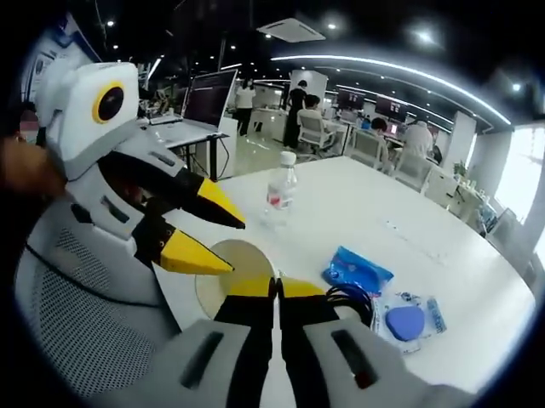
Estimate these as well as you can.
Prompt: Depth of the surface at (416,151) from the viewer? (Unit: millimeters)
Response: 1780 millimeters

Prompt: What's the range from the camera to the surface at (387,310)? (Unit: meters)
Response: 0.218 meters

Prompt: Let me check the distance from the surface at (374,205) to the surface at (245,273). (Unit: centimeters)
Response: 58.9 centimeters

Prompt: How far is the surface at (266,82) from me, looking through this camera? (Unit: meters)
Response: 5.426 meters

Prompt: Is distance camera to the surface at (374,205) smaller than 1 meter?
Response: Yes

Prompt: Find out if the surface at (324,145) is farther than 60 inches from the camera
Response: Yes

